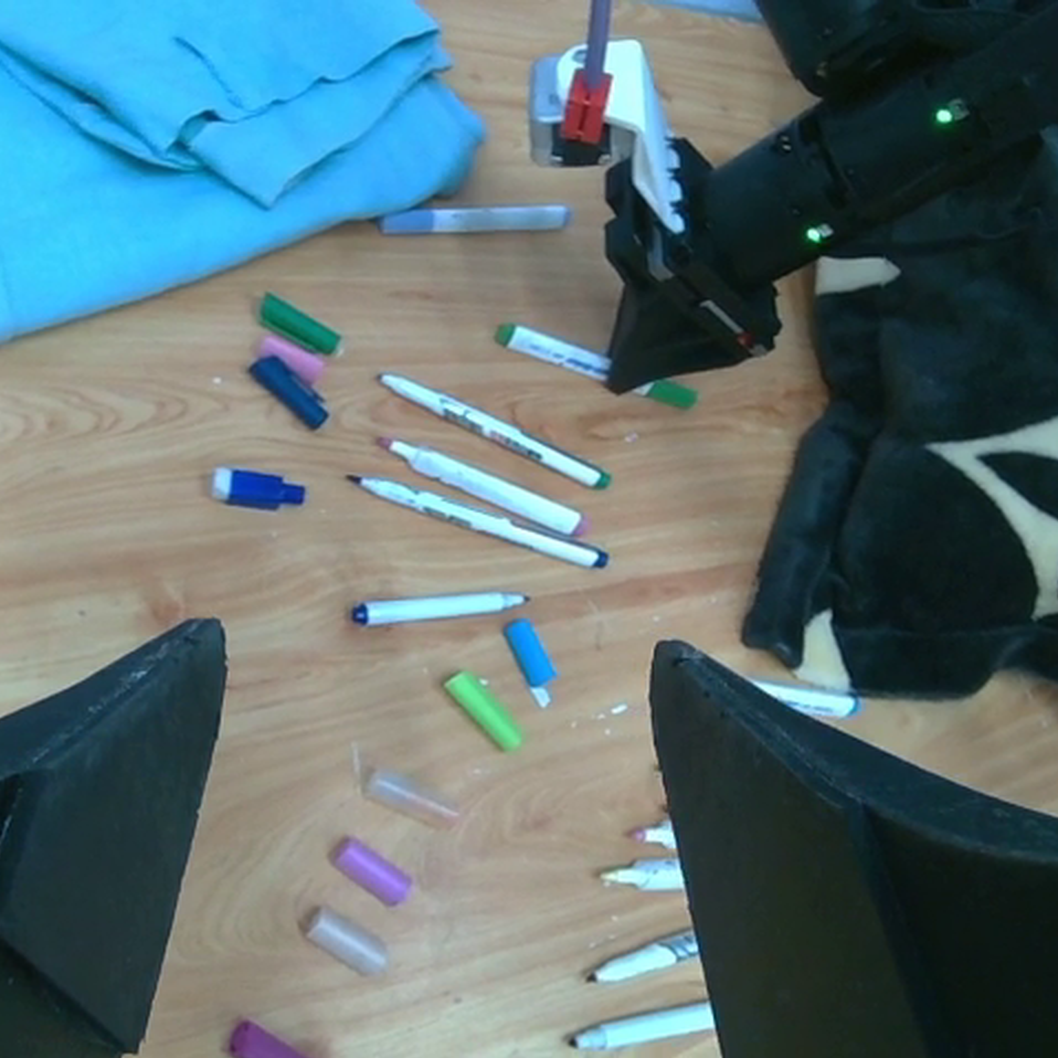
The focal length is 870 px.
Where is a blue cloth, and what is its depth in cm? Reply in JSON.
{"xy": [43, 164], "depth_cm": 37.1}
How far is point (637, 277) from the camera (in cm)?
38.5
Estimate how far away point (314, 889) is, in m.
0.33
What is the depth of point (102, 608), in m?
0.34
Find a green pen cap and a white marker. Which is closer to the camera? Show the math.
Green pen cap: pixel (471, 694), depth: about 37.6 cm
White marker: pixel (471, 480), depth: about 41.6 cm
Depths: 37.6 < 41.6
Answer: green pen cap
